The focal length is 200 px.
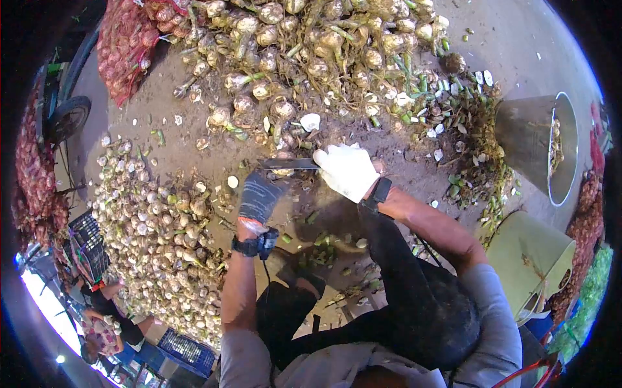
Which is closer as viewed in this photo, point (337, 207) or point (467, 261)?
point (467, 261)

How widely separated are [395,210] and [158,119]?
79.2 cm

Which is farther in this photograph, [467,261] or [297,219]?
[297,219]

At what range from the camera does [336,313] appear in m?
0.756

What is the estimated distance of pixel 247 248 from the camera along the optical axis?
35.0cm

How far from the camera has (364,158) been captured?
0.352 metres

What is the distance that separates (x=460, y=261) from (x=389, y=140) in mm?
361

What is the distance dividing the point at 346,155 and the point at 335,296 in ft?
2.042

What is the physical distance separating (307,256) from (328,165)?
411 millimetres

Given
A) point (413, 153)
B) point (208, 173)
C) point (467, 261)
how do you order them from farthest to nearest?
point (208, 173) > point (413, 153) > point (467, 261)

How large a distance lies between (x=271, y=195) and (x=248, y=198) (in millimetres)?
45

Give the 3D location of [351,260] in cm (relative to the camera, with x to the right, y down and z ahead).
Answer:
(12.4, 20.9, 65.5)

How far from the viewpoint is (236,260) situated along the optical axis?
335 mm

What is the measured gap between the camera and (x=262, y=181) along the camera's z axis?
1.198ft

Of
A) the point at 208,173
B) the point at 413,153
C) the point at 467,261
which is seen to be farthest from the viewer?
the point at 208,173

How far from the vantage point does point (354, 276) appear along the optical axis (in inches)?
26.70

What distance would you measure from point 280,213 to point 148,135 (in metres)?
0.606

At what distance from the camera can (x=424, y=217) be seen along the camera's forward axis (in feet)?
1.065

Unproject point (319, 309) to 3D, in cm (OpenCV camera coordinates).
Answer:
(1.8, 46.8, 75.0)

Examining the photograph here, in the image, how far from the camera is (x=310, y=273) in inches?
26.39

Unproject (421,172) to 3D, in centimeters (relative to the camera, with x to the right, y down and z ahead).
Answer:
(31.4, -8.0, 52.8)

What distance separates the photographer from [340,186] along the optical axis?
13.50 inches
